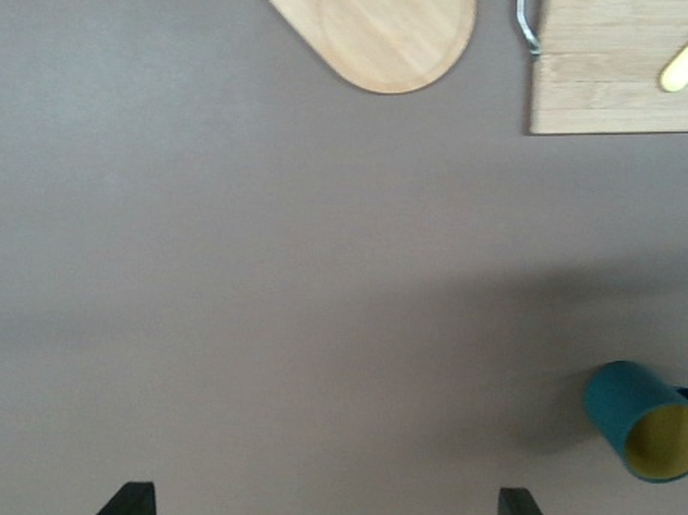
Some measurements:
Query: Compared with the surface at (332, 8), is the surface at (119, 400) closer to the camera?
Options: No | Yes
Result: No
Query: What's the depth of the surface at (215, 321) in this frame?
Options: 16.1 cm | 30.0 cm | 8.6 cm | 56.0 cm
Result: 56.0 cm
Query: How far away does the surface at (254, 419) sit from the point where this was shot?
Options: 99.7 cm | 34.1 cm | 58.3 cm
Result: 58.3 cm
